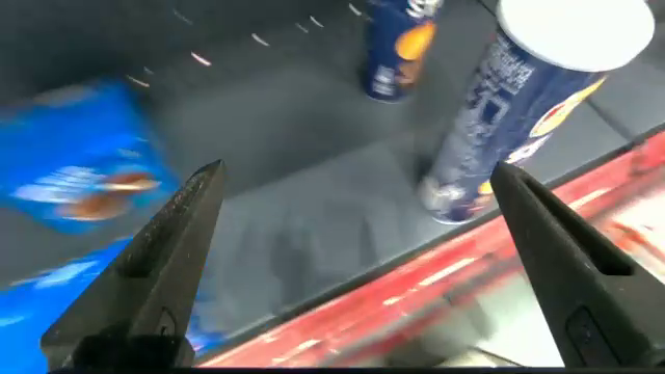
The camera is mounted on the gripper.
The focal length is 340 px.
- Depth reading at the surface at column 476, row 170 in centimetres?
- About 25.2 cm.
- What's the distance to the surface at column 315, row 122 from the camera position in centimetres?
- About 37.0 cm.
- So which is further, the surface at column 69, row 168 or the surface at column 343, row 191?
- The surface at column 343, row 191.
- Calculate the distance from the surface at column 394, row 31 to the surface at column 343, row 191. I need it in centimetres.
- About 16.0 cm.
